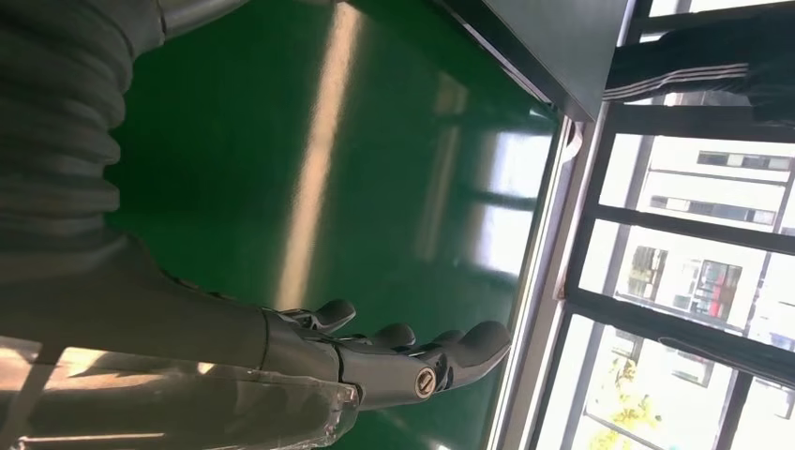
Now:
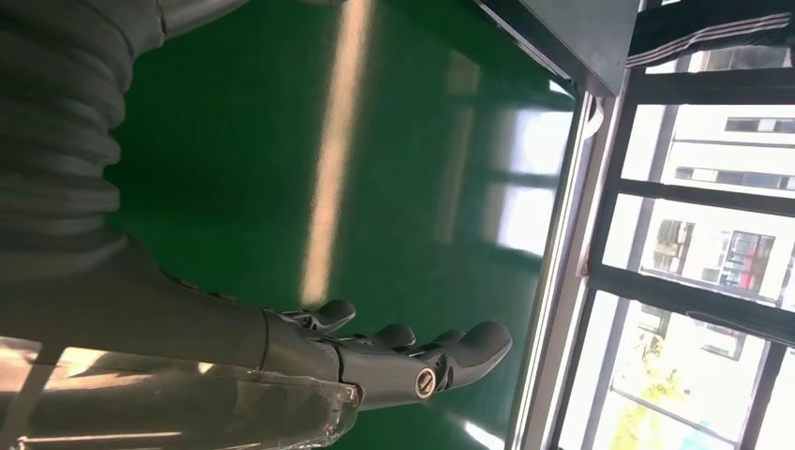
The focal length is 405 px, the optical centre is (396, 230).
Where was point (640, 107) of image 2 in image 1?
[618, 136]
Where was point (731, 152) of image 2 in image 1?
[703, 184]
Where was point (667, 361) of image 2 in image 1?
[640, 386]
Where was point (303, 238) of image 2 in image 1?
[282, 248]
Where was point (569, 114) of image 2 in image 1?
[548, 138]
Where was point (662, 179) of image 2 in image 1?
[637, 207]
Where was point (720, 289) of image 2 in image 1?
[690, 316]
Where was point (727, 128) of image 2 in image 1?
[699, 161]
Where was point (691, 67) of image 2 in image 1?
[666, 102]
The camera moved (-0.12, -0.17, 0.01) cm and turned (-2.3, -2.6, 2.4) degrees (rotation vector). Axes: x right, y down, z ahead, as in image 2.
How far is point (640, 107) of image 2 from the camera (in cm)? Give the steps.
Same point in image 1: (618, 136)
Lens distortion: small
With the camera's turn undone = (618, 136) rotated by (2.3, 2.6, -2.4) degrees = (640, 106)
Shift in y = 106 − 107 = -1 px, too small to triangulate
Depth ≈ 214.4 cm
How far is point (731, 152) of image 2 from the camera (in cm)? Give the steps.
Same point in image 1: (703, 184)
Lens distortion: small
With the camera's turn undone = (703, 184) rotated by (2.3, 2.6, -2.4) degrees = (732, 152)
Shift in x = 732 − 731 = 1 px, too small to triangulate
Depth ≈ 196.2 cm
